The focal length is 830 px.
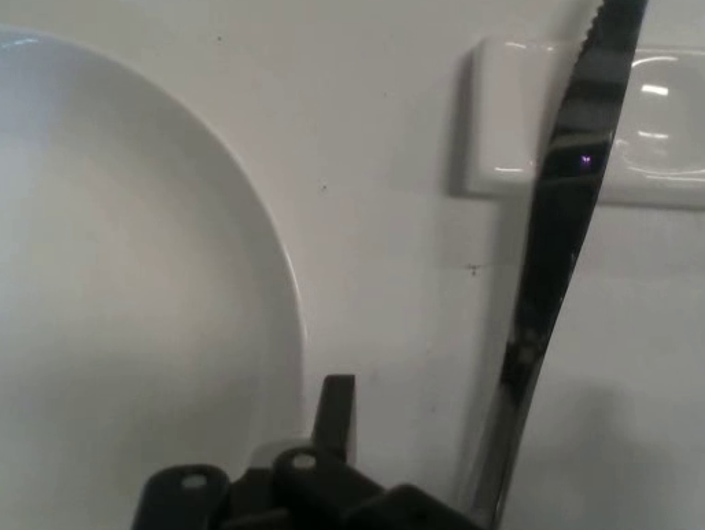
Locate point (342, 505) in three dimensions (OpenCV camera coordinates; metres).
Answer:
(-0.001, 0.033, 0.116)

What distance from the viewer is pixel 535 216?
219 millimetres

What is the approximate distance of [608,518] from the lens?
225 mm

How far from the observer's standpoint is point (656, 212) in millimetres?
226

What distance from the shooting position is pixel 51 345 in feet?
0.772

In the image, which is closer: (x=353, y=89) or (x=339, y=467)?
(x=339, y=467)

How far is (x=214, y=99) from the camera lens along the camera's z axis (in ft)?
0.774

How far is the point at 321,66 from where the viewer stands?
23.4cm

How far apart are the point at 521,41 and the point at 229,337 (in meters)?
0.113

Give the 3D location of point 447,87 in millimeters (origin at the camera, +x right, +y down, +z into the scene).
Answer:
(27, -50, 231)

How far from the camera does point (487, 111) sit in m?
0.220

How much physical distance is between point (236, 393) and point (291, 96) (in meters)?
0.084

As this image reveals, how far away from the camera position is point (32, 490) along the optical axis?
234 millimetres

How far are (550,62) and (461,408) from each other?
3.81 inches

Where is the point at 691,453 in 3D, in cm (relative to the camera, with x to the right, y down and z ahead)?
(9.2, 5.1, 22.4)

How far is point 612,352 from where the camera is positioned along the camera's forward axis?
0.226 metres

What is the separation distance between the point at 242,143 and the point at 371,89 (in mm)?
39

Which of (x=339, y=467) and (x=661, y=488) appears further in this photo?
(x=661, y=488)

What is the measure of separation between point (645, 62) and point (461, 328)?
0.086 m
